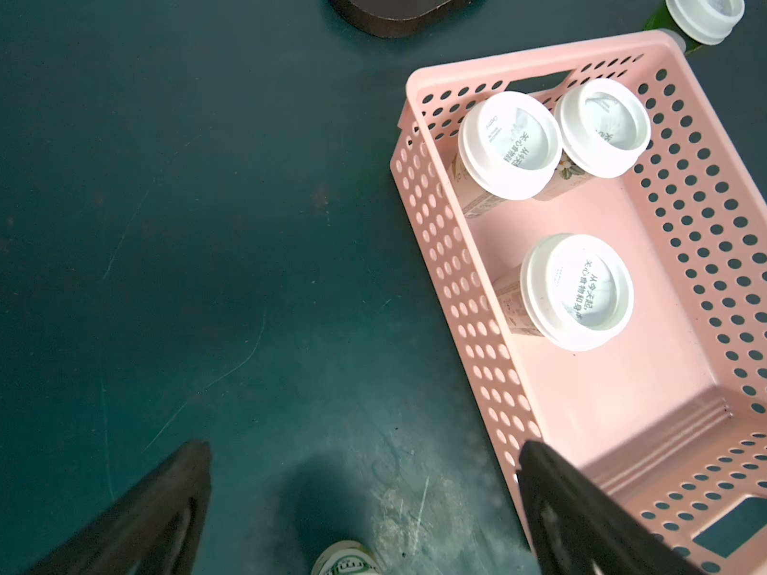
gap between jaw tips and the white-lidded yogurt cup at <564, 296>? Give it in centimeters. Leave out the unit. 17.4
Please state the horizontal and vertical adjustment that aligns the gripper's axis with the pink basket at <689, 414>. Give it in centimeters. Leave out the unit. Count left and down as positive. [-28.6, 14.1]
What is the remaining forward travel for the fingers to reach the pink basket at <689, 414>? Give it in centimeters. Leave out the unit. 14.0
